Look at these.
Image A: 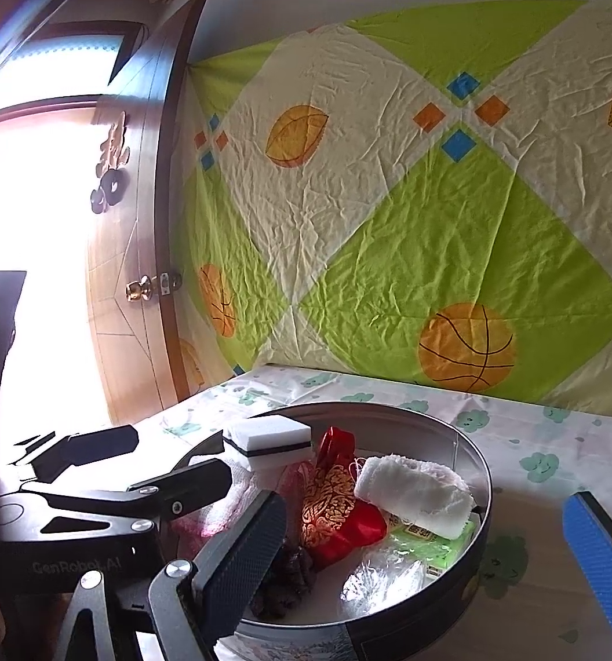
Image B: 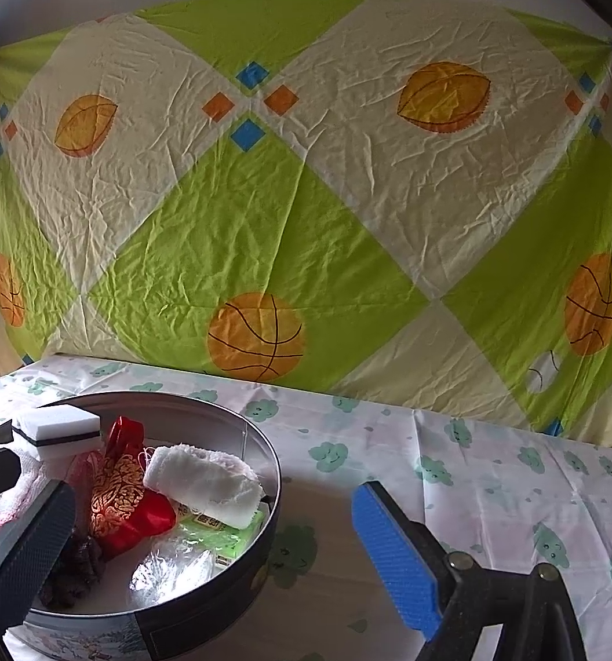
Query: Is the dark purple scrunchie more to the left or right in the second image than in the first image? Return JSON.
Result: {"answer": "left"}
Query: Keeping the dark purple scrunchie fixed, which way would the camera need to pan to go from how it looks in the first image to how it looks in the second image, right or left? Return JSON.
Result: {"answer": "right"}
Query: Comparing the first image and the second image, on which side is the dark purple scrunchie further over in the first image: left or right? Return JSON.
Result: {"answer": "right"}
